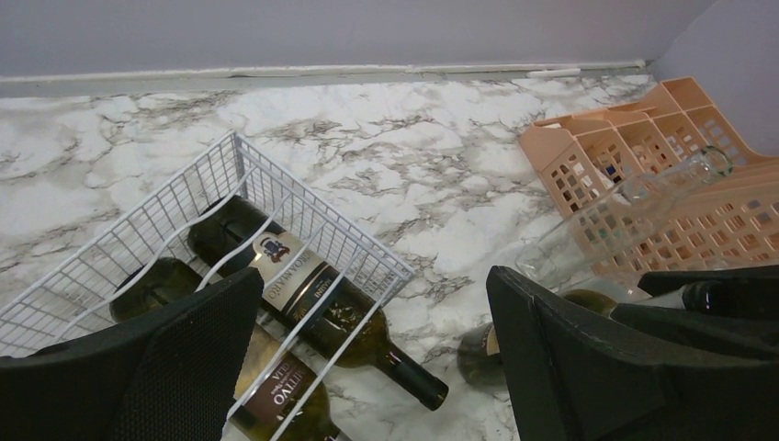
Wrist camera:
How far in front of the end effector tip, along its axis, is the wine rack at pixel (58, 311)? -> 10.1 centimeters
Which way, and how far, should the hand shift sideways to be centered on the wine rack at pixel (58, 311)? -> left 31.5 centimeters
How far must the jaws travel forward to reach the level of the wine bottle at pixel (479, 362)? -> 8.1 centimeters
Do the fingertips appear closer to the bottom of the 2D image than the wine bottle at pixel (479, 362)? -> no
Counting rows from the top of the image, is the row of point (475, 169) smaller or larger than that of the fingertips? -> smaller
